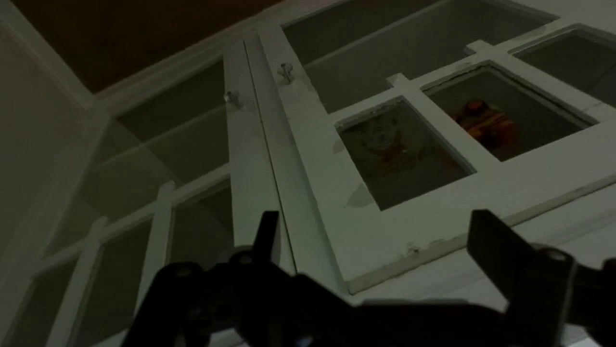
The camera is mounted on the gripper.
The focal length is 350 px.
Depth reading at the spot at x=304, y=239? [cm] Answer in a sentence.
Seen from the camera, the spot at x=304, y=239 lies at a depth of 39.9 cm.
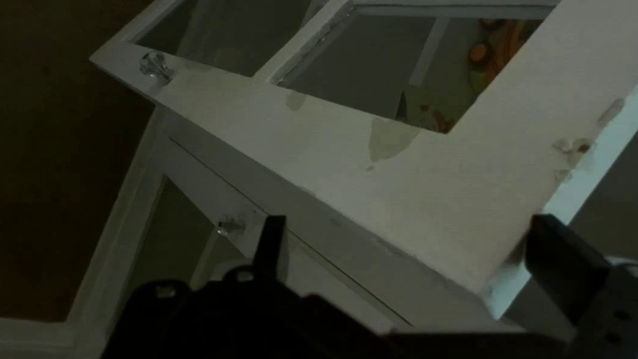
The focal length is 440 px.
Depth reading at the spot at x=332, y=180? [cm] Answer in a sentence.
Seen from the camera, the spot at x=332, y=180 lies at a depth of 21.9 cm.
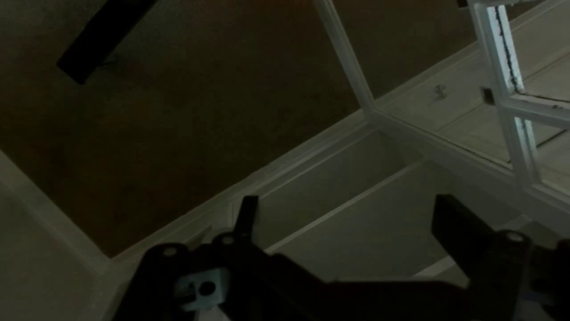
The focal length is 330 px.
Depth reading at the spot at x=50, y=142? [cm] Answer in a sentence.
Seen from the camera, the spot at x=50, y=142 lies at a depth of 100.9 cm.
